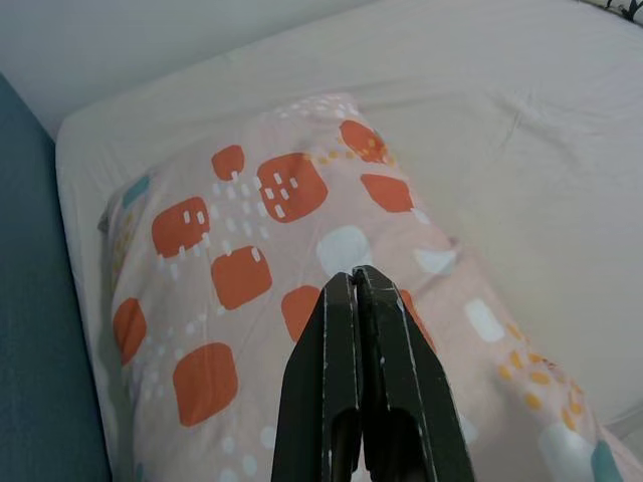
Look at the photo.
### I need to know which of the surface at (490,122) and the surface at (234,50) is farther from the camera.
the surface at (234,50)

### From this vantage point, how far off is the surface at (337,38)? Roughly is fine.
around 81 cm

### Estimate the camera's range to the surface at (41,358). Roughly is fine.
around 38 cm

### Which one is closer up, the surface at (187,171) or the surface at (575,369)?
the surface at (575,369)

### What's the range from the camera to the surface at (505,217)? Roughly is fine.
around 49 cm

